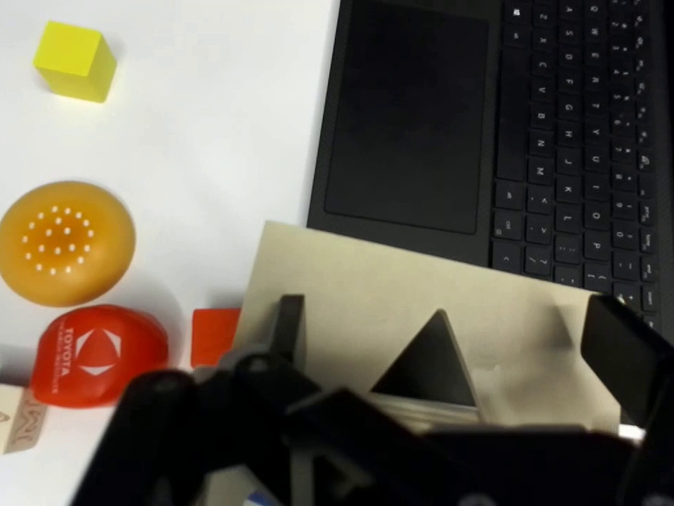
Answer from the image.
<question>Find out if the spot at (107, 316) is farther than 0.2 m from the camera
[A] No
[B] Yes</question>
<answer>B</answer>
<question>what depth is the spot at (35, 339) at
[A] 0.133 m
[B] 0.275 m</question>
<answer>B</answer>
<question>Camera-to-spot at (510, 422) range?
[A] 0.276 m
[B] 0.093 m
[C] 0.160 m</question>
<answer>C</answer>
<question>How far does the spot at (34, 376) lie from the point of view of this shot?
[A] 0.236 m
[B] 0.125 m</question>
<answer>A</answer>
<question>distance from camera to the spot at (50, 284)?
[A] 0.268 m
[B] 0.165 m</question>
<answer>A</answer>
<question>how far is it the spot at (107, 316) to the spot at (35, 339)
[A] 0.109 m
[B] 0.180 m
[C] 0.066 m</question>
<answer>C</answer>
